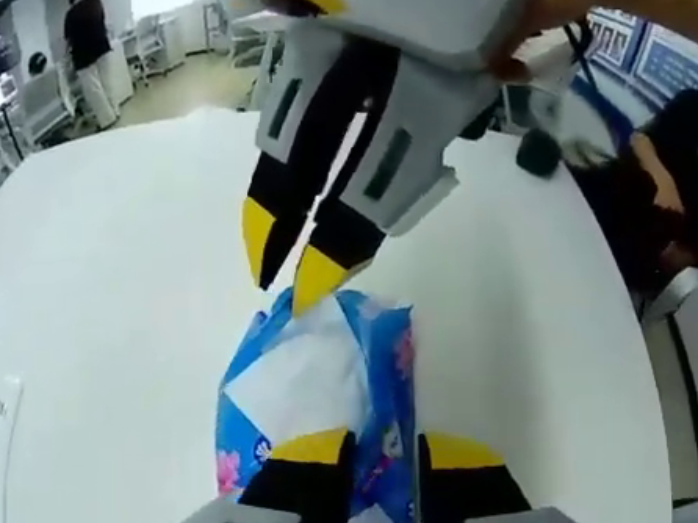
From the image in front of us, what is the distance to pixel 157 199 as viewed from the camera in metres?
0.322

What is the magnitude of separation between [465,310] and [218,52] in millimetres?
4503

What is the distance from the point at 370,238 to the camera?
0.122m

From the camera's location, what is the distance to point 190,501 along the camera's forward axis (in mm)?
143

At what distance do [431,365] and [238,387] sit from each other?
5.03 inches

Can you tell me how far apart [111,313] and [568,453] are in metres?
0.367

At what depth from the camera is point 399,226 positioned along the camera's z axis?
0.378ft

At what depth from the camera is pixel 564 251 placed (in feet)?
0.891

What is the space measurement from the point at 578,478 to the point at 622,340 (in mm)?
131

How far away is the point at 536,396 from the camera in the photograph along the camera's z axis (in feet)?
0.604

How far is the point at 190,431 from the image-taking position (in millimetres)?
174

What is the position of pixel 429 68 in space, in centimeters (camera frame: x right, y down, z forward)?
(2.3, -5.9, 8.5)

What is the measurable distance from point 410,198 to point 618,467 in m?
0.238

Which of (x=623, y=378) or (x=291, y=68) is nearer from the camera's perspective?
(x=291, y=68)

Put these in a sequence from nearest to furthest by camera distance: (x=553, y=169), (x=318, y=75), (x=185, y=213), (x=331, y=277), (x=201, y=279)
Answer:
(x=318, y=75) → (x=331, y=277) → (x=201, y=279) → (x=185, y=213) → (x=553, y=169)

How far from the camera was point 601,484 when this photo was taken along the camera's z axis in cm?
13.4

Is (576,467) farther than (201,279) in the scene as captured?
No

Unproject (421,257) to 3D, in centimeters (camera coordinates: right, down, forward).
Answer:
(5.9, -0.3, 26.5)

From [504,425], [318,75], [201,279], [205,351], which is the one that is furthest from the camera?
[201,279]

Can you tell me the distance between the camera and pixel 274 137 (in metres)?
0.124

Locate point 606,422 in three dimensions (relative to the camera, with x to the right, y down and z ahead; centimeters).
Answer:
(18.4, 11.6, 16.4)

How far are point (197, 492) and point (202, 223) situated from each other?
23.1cm
